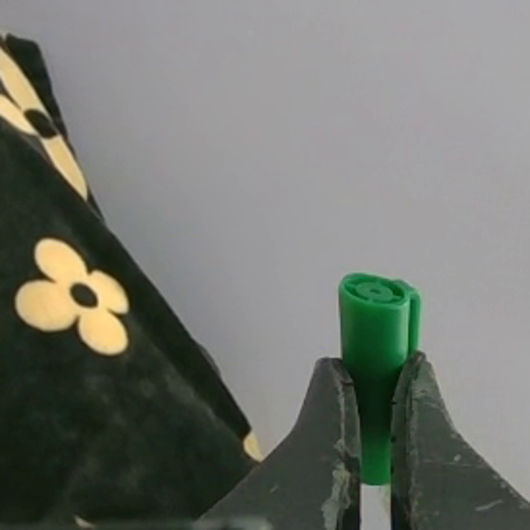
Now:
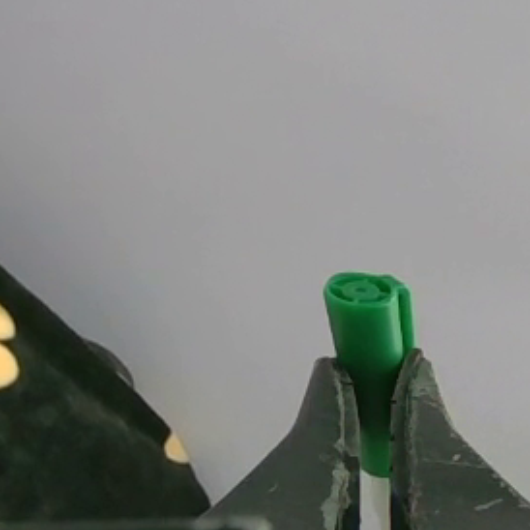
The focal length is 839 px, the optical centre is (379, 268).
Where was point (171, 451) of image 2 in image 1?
[248, 447]
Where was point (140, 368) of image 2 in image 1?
[229, 368]
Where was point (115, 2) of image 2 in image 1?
[255, 32]
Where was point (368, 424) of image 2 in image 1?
on the gripper
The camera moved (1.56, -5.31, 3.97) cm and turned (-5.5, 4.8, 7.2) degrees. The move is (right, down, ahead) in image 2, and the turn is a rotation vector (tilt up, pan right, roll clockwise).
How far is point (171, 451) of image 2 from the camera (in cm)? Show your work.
Same point in image 1: (248, 447)
Lens distortion: small
Without the rotation = (248, 447) rotated by (5.5, -4.8, -7.2) degrees = (196, 386)
Parallax in y = 386 - 451 = -65 px
Pixels from centre = 386 - 268 = 118 px
Depth = (focal length × move down - pixels from centre × move ahead) / parallax = (839 × (-5.31) - 118 × 3.97) / (-65) = (-4455.09 - 468.46) / (-65) = -4923.55 / (-65) = 75.7 cm
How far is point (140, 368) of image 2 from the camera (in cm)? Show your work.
Same point in image 1: (229, 368)
Lens distortion: small
Without the rotation = (229, 368) rotated by (5.5, -4.8, -7.2) degrees = (166, 311)
Parallax in y = 311 - 368 = -57 px
Pixels from centre = 311 - 268 = 43 px
Depth = (focal length × move down - pixels from centre × move ahead) / parallax = (839 × (-5.31) - 43 × 3.97) / (-57) = (-4455.09 - 170.71) / (-57) = -4625.8 / (-57) = 81.2 cm
